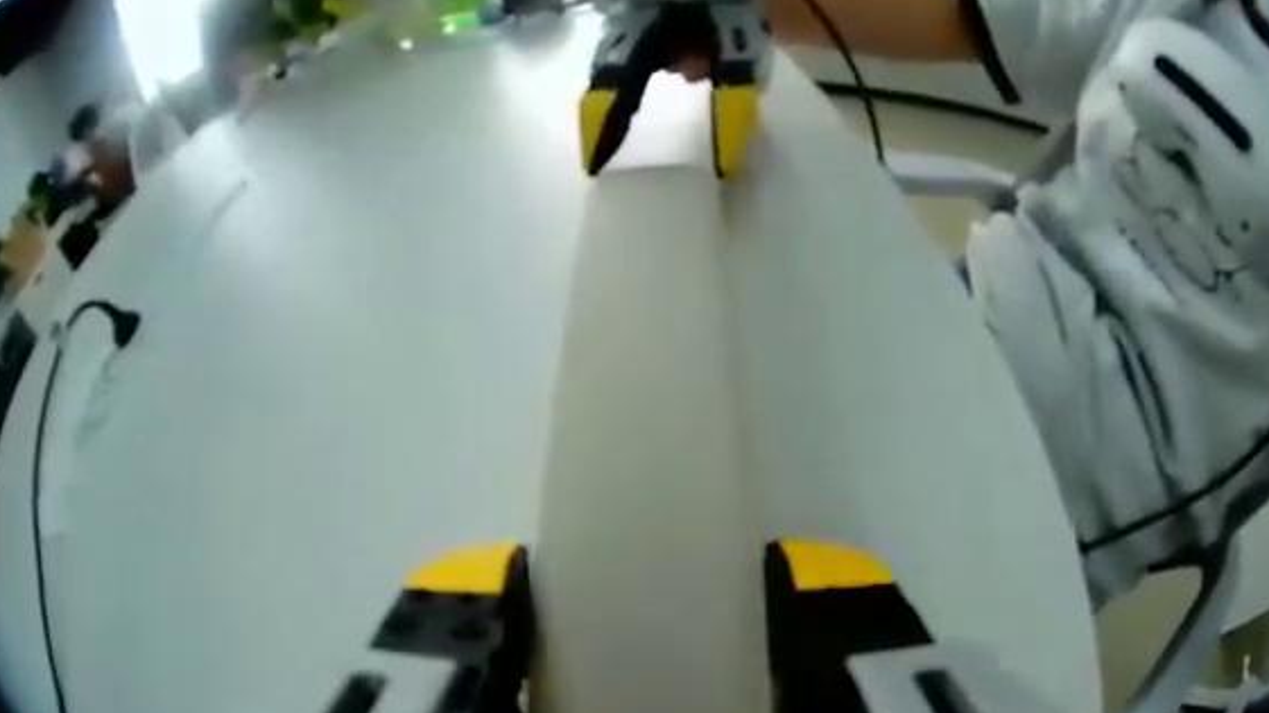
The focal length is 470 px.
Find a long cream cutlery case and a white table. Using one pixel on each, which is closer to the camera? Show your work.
Long cream cutlery case: at (652, 390), depth ≈ 12.9 cm
White table: at (322, 365), depth ≈ 18.3 cm
Compare the depths: 12.9 < 18.3
Closer: long cream cutlery case
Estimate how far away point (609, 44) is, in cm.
23.1
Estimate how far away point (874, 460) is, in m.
0.147
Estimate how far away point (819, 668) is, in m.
0.063
